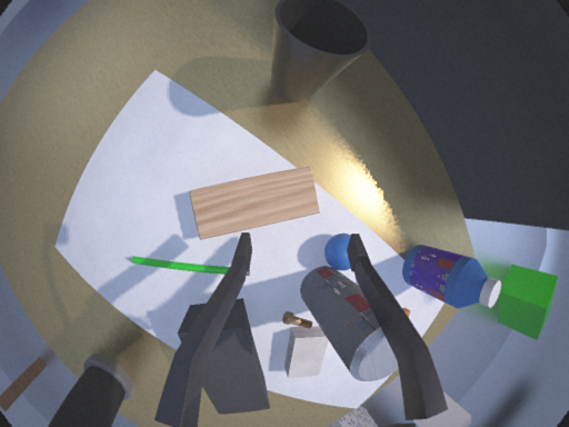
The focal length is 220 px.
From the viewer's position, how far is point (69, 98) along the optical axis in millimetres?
158

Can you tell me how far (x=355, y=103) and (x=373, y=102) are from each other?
3.1 centimetres

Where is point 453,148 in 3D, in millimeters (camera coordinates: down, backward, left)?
(-161, -400, -420)

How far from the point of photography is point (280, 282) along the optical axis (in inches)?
9.01

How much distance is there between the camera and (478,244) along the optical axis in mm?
1308

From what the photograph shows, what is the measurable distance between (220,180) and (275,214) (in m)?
0.07

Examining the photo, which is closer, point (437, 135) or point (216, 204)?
point (216, 204)

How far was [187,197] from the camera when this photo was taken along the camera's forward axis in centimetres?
20.4

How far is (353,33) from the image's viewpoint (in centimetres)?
13.3

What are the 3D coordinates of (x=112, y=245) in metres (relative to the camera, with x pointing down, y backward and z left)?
(0.036, -0.189, 0.196)

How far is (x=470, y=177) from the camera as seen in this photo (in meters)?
0.40

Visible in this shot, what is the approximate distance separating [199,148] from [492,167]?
578mm

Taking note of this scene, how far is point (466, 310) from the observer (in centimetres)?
135.6

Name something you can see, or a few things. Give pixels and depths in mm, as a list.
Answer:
- ball (338,251): 201 mm
- block (253,201): 194 mm
- cup (319,32): 155 mm
- bolt (296,320): 222 mm
- can (348,324): 128 mm
- box (231,364): 164 mm

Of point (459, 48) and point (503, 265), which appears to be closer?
point (459, 48)

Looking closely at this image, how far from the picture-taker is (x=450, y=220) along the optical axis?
0.28 metres

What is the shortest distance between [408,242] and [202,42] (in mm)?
375

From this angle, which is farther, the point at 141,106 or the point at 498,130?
the point at 498,130
